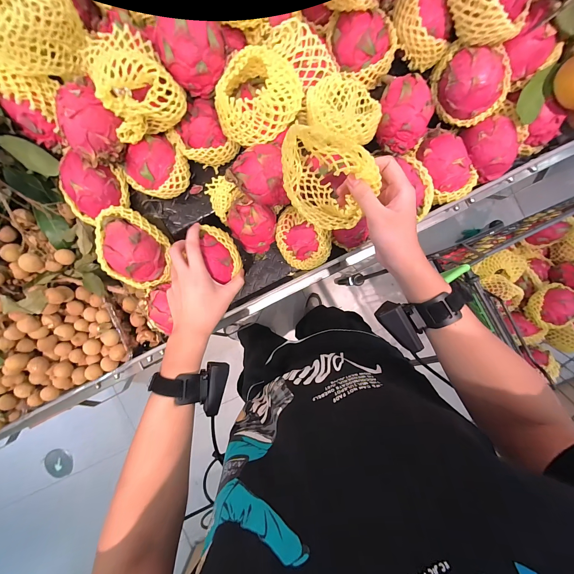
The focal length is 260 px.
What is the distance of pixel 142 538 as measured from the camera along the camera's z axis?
25.4 cm

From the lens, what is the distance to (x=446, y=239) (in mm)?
1407

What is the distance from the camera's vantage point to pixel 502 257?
75.4 centimetres

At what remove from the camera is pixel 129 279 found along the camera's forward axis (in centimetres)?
43.5

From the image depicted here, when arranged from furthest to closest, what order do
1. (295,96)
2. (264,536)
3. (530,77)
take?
(530,77) → (295,96) → (264,536)

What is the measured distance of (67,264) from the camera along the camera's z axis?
0.44 meters

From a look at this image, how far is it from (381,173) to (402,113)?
0.15m

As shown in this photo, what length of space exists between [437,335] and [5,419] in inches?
29.65

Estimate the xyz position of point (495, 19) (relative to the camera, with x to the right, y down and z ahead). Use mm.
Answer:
(275, -353, 344)

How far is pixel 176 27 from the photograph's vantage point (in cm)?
32.0

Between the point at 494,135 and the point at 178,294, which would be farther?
the point at 494,135

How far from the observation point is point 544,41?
1.234 feet

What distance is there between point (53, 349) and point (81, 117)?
0.39 metres

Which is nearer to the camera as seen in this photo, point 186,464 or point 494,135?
point 186,464

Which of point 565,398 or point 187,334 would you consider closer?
point 187,334

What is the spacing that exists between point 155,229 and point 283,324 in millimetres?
1062

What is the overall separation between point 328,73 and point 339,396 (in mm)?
447

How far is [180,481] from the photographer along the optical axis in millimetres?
304

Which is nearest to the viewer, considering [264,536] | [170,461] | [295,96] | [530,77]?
[264,536]

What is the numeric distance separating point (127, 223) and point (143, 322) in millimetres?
204

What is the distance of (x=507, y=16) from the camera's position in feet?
1.14

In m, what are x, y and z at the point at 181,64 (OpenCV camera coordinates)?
(-0.137, -0.290, 0.341)

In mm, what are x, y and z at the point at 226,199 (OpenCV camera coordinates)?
(-101, -146, 436)
